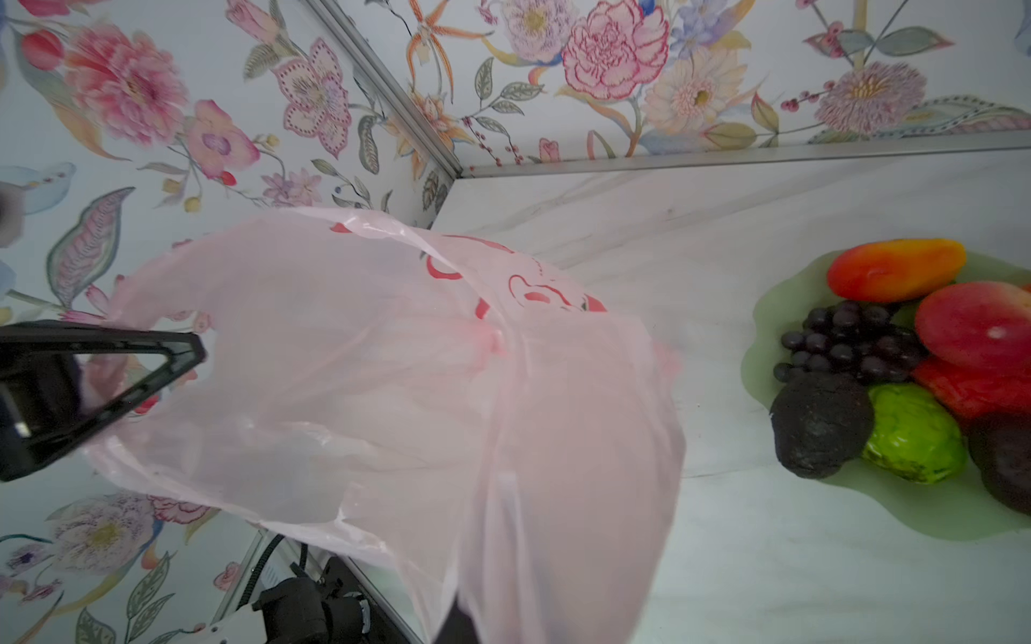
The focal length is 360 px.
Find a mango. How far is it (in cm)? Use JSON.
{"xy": [892, 266], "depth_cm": 29.8}
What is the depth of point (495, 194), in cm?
76.2
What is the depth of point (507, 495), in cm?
8.7
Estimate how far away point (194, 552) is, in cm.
61.6
